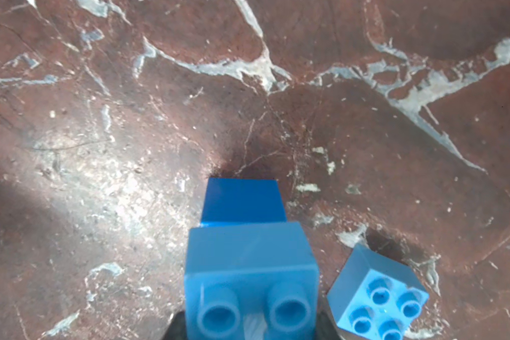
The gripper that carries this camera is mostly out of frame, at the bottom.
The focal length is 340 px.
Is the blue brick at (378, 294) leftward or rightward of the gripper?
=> right
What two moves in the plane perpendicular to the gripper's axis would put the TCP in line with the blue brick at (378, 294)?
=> Right: 5.9 centimeters / down: 4.2 centimeters
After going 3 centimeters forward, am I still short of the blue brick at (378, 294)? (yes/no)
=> Yes
